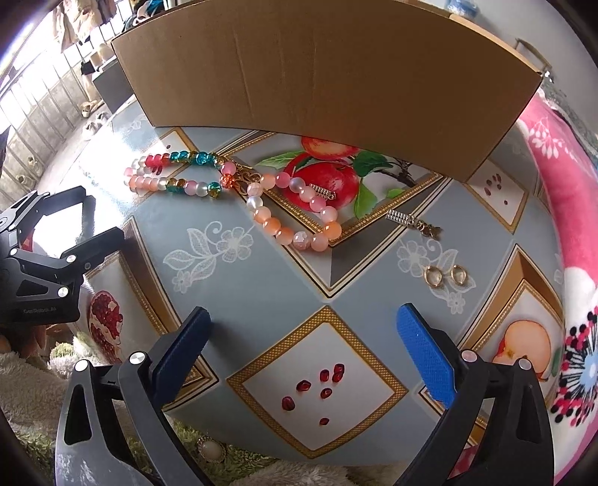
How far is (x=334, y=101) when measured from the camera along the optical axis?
0.12 m

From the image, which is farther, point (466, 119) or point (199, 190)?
point (199, 190)

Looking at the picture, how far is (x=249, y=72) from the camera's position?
0.365 ft

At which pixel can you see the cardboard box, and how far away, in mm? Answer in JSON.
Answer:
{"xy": [321, 63], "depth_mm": 98}

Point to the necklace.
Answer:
[261,213]

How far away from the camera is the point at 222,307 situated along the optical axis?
11.4cm

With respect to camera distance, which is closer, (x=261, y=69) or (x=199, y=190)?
(x=261, y=69)

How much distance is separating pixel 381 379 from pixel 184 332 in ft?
0.32

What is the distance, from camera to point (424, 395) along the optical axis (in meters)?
0.09

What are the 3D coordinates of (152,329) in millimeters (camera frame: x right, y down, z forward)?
(-91, 50, 108)

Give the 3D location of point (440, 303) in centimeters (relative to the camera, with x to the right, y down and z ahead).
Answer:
(7.8, 3.3, 11.4)

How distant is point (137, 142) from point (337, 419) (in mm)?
283

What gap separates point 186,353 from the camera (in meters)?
0.08

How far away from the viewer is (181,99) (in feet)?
0.46

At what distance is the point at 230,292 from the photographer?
0.12 metres

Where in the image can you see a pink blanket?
(561, 186)

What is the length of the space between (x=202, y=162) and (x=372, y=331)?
15.8cm

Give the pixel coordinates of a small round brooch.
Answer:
(210,451)

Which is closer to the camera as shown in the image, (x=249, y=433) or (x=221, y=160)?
(x=249, y=433)

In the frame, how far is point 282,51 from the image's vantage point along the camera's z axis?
0.307 feet

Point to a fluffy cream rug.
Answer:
[37, 381]

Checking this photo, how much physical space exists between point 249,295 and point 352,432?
0.09 m
